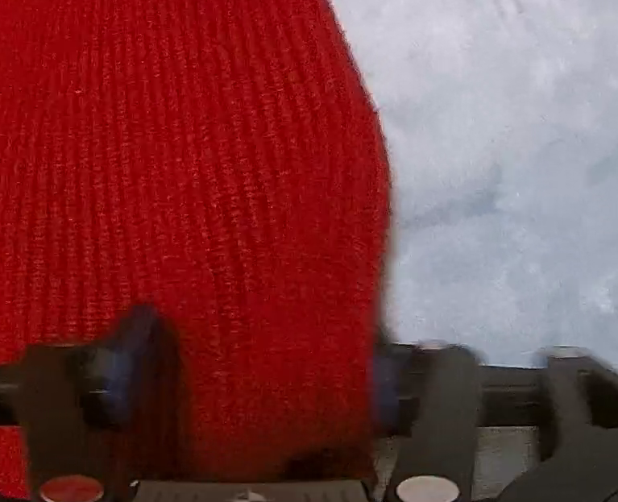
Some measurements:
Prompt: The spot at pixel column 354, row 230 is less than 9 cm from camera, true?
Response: No.

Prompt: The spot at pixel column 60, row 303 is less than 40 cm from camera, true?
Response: Yes.

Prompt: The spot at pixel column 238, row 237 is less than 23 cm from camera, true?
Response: Yes.

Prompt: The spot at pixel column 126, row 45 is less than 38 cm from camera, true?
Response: Yes.

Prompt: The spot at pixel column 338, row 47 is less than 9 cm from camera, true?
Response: No.

